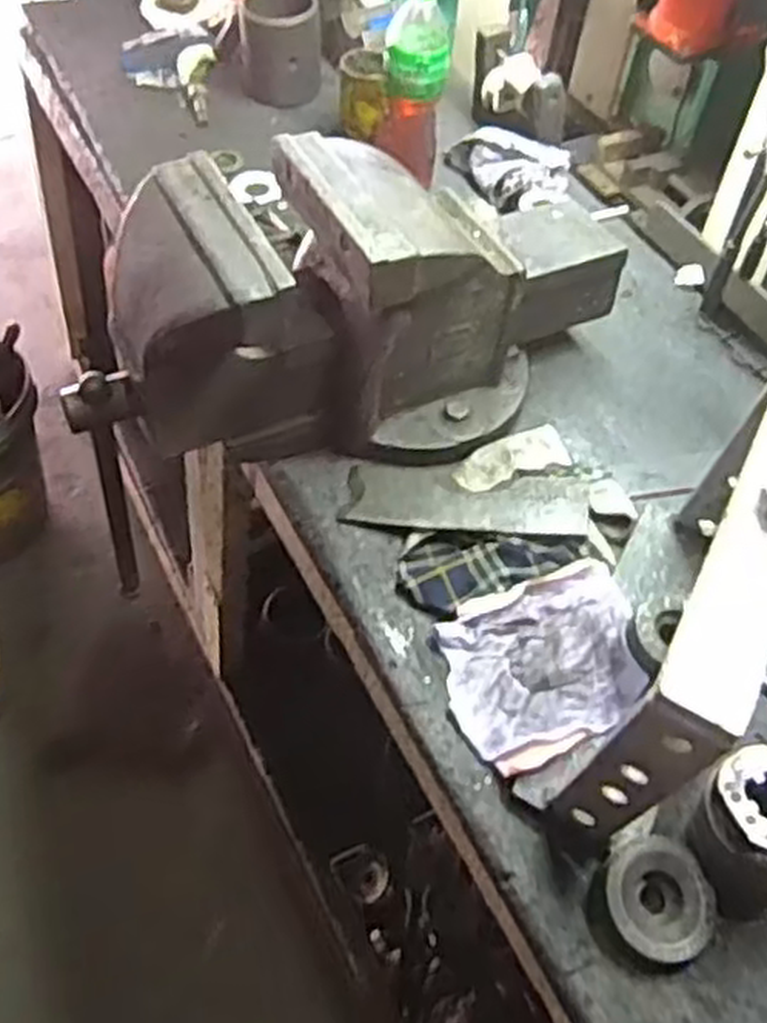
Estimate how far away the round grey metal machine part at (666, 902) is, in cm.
70.0
